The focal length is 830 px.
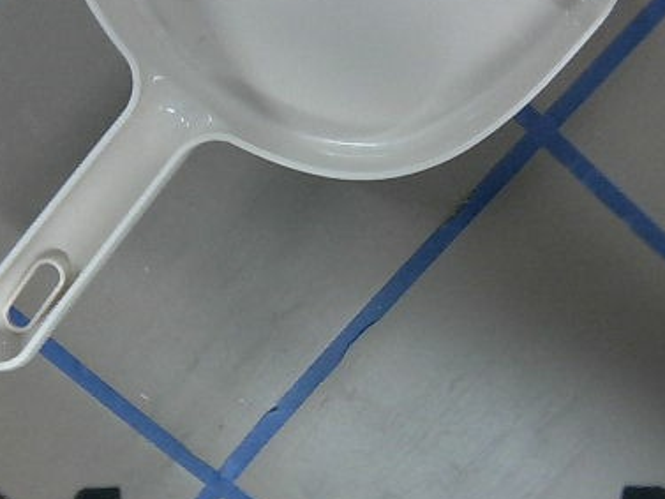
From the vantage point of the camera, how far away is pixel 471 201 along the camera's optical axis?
397 mm

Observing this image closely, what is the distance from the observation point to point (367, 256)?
1.315 ft

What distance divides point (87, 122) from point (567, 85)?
22.6 cm

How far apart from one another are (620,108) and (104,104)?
24.1cm

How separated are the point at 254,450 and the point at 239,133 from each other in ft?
0.533

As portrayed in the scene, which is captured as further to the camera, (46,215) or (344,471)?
(344,471)

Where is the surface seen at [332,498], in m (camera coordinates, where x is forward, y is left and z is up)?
(0.419, 0.000, -0.128)

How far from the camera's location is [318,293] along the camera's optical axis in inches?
15.88

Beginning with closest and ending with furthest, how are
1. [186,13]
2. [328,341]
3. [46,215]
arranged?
[46,215]
[186,13]
[328,341]

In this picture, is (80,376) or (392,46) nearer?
(392,46)

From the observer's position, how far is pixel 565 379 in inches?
16.10

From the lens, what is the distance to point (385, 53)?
1.255ft

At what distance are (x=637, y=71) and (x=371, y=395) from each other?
0.198 m

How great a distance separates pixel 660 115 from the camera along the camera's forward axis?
0.391m

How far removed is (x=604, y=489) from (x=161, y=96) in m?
0.289

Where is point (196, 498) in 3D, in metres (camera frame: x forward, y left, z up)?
(0.419, 0.070, -0.129)

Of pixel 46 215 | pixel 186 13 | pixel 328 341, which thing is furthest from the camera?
pixel 328 341

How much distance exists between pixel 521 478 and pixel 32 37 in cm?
32.1

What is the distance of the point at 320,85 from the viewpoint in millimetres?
385

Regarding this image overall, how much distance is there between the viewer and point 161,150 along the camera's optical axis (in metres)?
0.333

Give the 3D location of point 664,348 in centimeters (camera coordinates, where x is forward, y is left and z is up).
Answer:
(40.6, -16.3, -4.9)

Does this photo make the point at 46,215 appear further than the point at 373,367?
No

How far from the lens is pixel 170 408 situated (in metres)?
0.412
